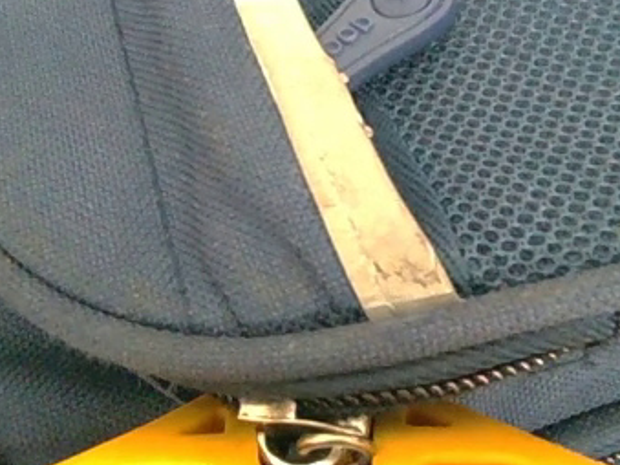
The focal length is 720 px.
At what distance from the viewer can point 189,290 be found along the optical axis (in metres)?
0.080

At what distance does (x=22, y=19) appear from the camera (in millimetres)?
99

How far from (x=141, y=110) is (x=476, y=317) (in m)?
0.048

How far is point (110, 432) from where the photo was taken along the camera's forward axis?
0.102 m

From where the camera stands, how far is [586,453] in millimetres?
97

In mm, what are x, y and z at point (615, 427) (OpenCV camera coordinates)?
(39, 25, 95)

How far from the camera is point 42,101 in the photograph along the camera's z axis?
0.094m

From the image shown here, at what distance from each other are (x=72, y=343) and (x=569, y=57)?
0.070 metres

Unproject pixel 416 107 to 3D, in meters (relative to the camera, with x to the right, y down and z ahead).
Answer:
(0.013, -0.016, 0.090)

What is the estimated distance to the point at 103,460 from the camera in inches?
2.94

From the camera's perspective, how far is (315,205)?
7.8cm

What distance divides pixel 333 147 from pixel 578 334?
0.033 metres

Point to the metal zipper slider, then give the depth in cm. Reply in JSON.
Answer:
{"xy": [311, 447], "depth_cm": 8.0}

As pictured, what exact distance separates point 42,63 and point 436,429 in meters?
0.069

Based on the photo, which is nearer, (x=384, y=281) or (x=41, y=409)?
(x=384, y=281)

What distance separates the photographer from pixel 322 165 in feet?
0.260
